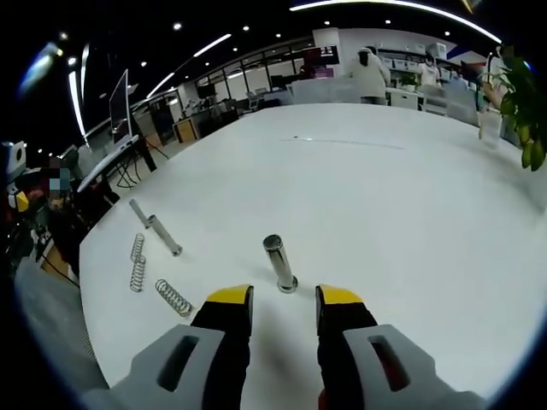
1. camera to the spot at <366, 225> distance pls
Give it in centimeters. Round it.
About 17 cm from the camera.
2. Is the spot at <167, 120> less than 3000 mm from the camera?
nope
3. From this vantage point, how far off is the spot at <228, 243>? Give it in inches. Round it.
8 in.
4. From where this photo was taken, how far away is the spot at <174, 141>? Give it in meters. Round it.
Depth: 4.91 m.
